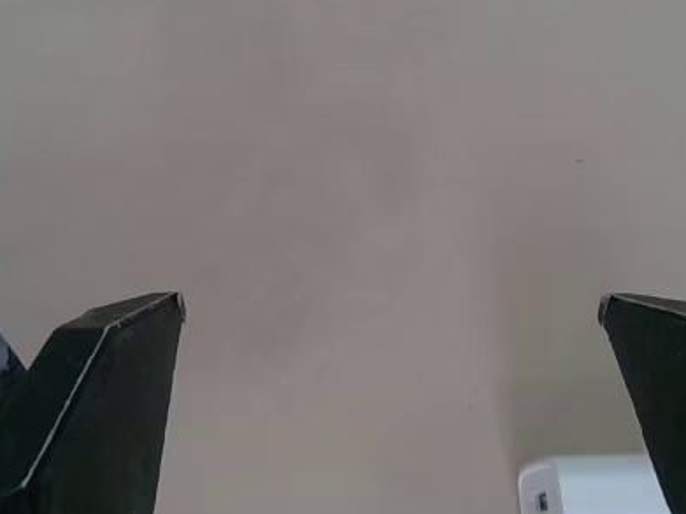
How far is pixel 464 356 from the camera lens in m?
0.240

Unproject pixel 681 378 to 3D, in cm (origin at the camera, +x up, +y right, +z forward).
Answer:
(-1.5, 4.1, 8.3)

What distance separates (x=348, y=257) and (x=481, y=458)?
0.270ft

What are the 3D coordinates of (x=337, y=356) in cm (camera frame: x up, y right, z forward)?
(-3.4, -0.2, 23.7)

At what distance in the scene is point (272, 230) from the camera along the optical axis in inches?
9.99

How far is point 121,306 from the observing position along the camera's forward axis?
0.301 feet

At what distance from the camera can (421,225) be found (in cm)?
25.7

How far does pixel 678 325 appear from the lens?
84mm

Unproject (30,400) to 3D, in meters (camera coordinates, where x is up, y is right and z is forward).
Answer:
(-0.014, -0.030, 0.065)

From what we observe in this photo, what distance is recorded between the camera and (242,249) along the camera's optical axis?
0.249 metres

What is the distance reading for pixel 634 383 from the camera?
0.316ft

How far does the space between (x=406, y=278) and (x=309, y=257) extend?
3.5cm

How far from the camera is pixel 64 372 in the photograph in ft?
0.226

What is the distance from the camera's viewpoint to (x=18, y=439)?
0.202 ft

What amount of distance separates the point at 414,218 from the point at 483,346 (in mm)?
53
